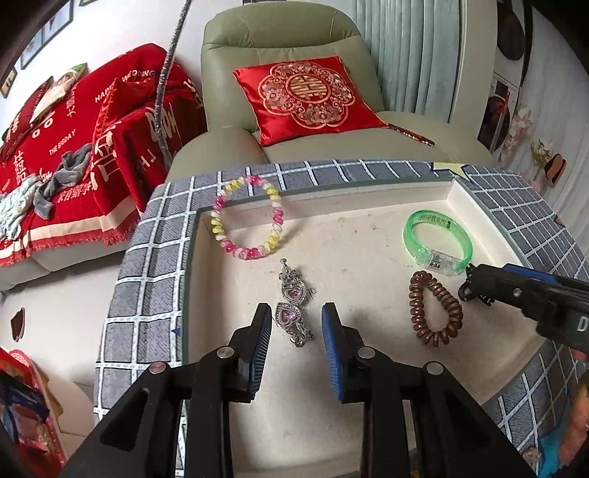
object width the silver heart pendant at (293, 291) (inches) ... 0.7
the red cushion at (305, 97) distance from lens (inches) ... 22.9
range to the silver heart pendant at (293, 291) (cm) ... 16.2
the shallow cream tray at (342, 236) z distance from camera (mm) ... 203
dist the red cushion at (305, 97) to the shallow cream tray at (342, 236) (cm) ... 59.7
